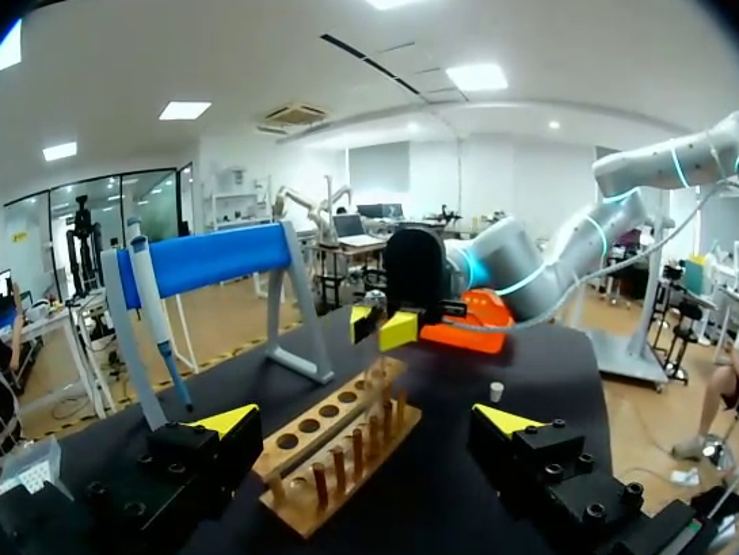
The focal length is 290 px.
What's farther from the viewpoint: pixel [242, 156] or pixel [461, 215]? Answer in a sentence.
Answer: I'd go with pixel [461, 215].
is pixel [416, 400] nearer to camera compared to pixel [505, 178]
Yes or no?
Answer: Yes.
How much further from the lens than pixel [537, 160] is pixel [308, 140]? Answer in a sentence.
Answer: Pixel [308, 140] is farther by 3.2 ft.
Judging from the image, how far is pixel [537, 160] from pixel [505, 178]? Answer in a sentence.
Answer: The distance is about 2.4 ft.
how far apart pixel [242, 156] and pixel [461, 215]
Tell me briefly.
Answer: Straight line: 13.7 ft.
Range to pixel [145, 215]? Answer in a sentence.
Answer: It's about 13.9 ft away.
